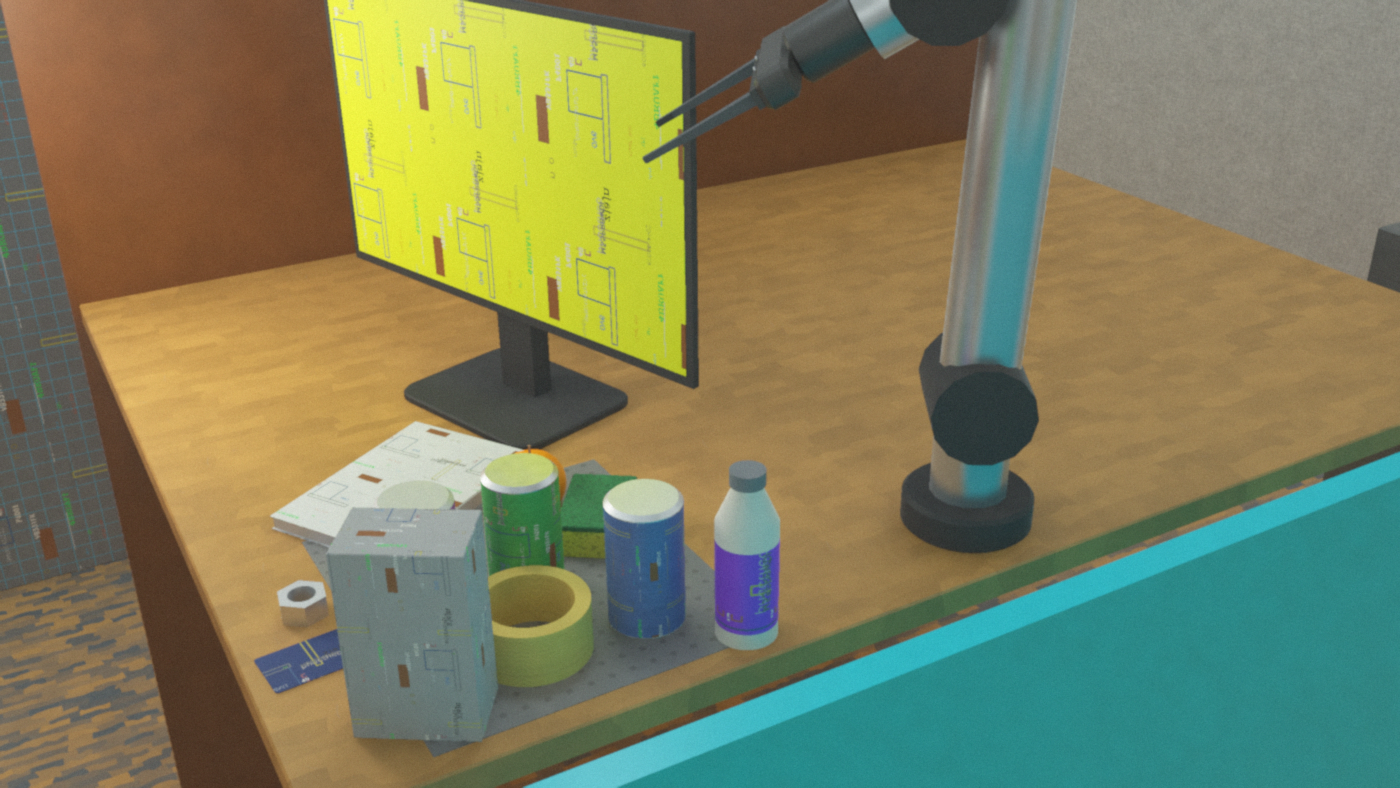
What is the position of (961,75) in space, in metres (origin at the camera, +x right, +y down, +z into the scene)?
(0.460, -0.561, 2.423)

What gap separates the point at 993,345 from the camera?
3.933 feet

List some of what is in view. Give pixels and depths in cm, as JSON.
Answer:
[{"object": "monitor", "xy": [526, 193], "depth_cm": 141.3}]

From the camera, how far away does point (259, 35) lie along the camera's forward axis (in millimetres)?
1806

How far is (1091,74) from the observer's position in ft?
14.685

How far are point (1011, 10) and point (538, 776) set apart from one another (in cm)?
163.8

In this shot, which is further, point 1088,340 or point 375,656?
point 1088,340

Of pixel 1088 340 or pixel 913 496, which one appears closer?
pixel 913 496

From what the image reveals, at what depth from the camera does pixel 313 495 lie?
4.405ft

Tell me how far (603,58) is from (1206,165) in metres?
3.430

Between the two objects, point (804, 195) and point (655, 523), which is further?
point (804, 195)

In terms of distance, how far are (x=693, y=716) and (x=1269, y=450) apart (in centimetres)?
128.6

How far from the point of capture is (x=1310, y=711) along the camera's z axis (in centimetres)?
87.1

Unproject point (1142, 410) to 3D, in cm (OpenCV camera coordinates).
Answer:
(48.9, 1.8, 152.3)

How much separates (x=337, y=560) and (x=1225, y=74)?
378.8 cm

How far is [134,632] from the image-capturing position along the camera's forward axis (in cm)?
268.7

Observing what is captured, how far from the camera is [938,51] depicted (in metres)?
2.377

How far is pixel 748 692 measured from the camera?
250.7 centimetres
